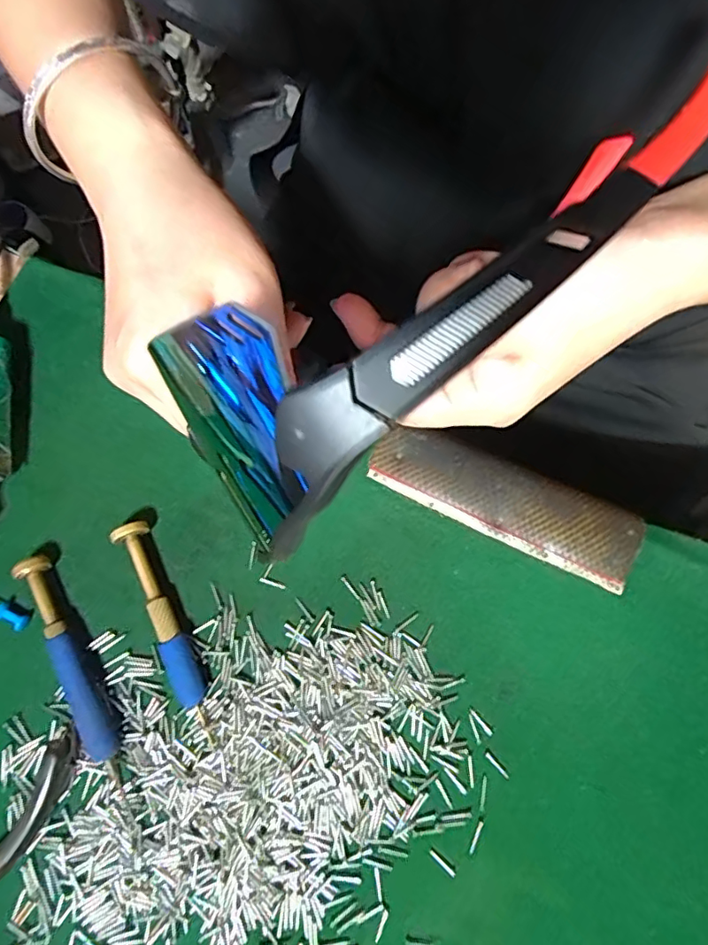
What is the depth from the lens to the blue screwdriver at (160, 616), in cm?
23.7
